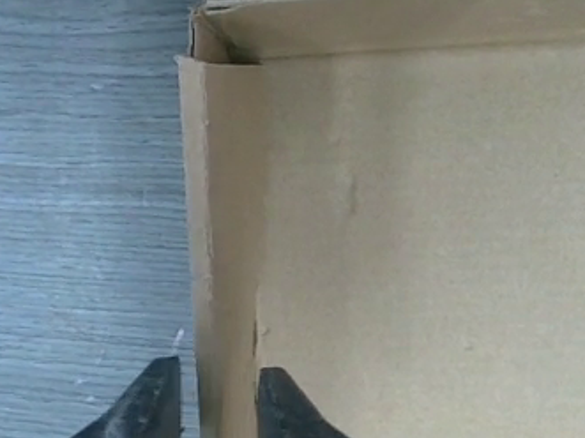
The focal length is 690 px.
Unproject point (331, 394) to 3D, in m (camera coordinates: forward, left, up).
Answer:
(0.196, -0.011, -0.050)

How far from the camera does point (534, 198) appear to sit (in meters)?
0.184

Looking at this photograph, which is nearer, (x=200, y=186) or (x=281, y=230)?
(x=200, y=186)

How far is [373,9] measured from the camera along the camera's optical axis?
152 millimetres

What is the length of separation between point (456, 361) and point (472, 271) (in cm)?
2.6

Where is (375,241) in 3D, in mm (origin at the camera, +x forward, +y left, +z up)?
(188, -22, -6)

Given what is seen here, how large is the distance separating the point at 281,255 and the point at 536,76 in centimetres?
7.7

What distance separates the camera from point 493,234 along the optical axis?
0.612ft

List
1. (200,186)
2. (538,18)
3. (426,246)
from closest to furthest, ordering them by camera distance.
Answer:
(200,186) < (538,18) < (426,246)

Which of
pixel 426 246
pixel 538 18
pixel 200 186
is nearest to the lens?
pixel 200 186

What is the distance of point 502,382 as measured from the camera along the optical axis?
19.4 cm

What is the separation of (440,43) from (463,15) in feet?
0.058

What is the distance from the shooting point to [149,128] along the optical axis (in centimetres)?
18.8

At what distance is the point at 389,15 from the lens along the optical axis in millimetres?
156

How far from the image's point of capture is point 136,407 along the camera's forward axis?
0.111 m

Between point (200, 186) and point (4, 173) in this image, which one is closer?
point (200, 186)

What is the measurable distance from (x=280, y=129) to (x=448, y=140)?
43 millimetres

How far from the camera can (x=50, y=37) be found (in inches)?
7.24

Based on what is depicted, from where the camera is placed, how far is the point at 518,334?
0.627 feet

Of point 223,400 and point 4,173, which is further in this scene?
point 4,173

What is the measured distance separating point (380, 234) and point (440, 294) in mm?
23

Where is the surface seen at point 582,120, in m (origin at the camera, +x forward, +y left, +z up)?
(0.181, -0.071, 0.024)

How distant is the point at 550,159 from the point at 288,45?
72 mm
